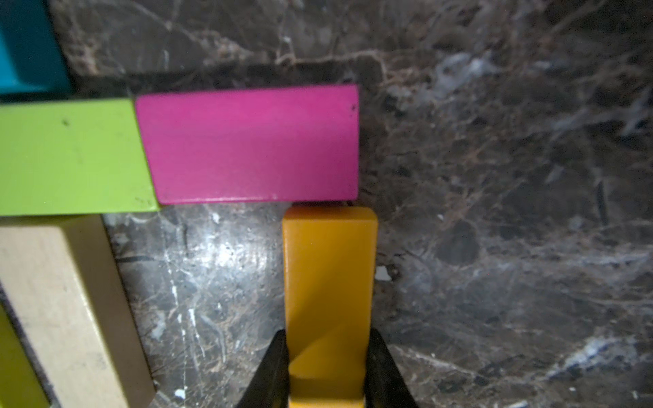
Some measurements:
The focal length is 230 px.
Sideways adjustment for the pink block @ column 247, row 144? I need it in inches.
Left by 0.9 inches
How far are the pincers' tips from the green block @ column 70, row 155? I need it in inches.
4.0 inches
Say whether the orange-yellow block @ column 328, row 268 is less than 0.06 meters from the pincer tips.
Yes
